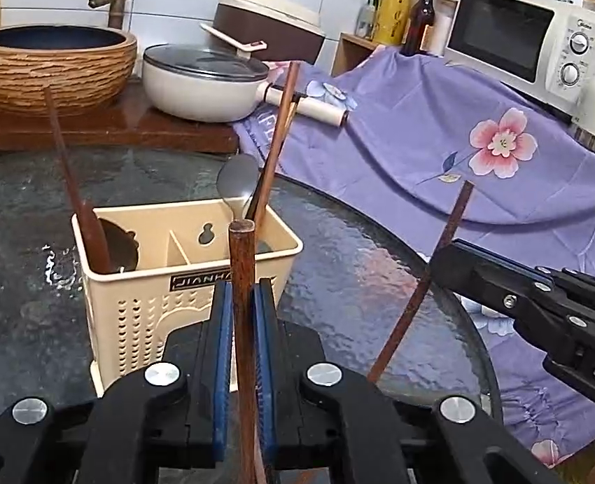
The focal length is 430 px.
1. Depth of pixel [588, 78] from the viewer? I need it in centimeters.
Roughly 71.9 cm.
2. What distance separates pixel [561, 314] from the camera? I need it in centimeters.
12.6 cm.
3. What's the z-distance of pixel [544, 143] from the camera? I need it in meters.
About 0.758 m from the camera.
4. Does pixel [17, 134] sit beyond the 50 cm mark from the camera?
Yep
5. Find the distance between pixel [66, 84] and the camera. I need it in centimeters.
Roughly 67.7 cm.
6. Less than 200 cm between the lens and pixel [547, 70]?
Yep
